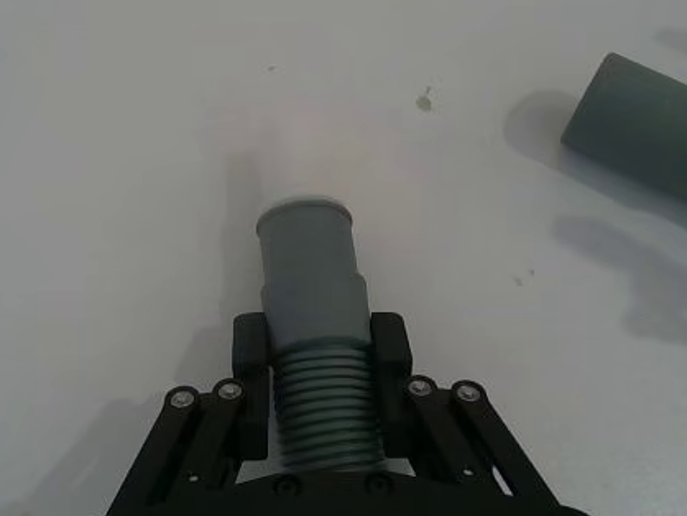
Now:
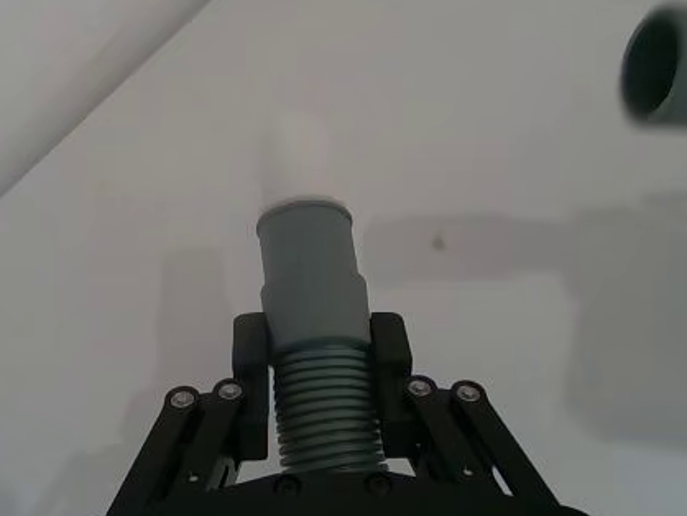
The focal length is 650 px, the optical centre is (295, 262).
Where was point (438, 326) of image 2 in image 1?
[409, 194]
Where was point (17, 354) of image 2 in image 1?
out of view
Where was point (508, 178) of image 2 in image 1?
[523, 61]
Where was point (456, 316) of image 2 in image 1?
[432, 189]
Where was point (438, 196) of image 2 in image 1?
[439, 60]
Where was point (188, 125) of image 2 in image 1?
out of view
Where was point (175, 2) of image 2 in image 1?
out of view
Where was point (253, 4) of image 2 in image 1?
out of view
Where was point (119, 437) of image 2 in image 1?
out of view
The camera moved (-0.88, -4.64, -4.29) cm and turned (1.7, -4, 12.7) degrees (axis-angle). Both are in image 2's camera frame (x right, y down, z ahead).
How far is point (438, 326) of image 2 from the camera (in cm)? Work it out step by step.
In image 1: (409, 194)
Lens distortion: small
Corrected for the turn = (409, 194) rotated by (-1.7, 4, -12.7) degrees = (440, 184)
Shift in y = 184 - 326 = -142 px
Pixels from centre = 184 - 262 = -78 px
Depth = (focal length * move down - pixels from centre * move ahead) / shift = (650 * (-4.64) - (-78) * (-4.29)) / (-142) = (-3016 - 334.62) / (-142) = -3350.62 / (-142) = 23.6 cm
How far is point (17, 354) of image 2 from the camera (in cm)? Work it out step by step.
In image 1: out of view, so can't triangulate
Depth by eye ≈ 24.6 cm
